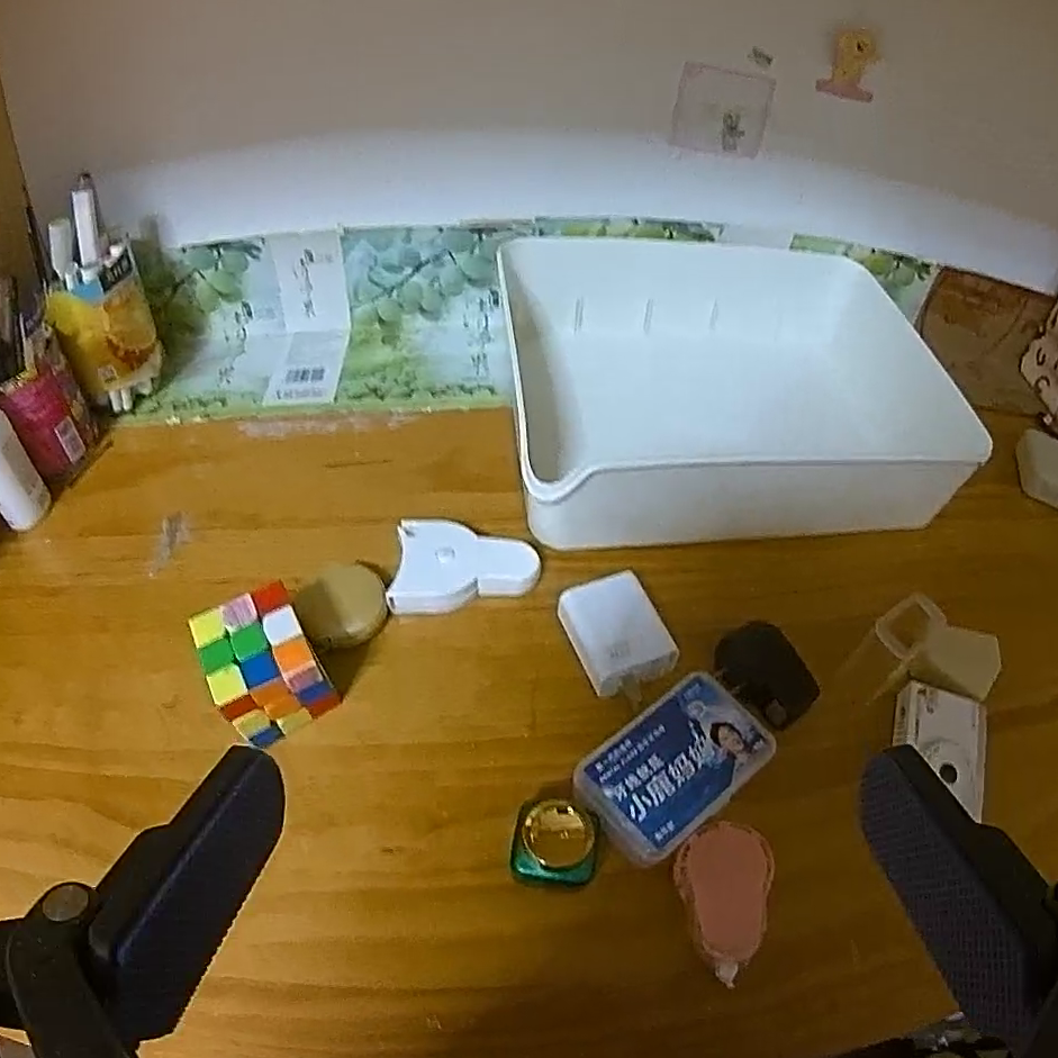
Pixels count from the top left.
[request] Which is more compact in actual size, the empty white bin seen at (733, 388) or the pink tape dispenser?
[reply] The pink tape dispenser
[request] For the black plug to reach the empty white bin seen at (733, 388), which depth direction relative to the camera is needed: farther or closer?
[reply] Farther
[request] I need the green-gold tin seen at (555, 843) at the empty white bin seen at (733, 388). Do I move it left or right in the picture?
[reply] Right
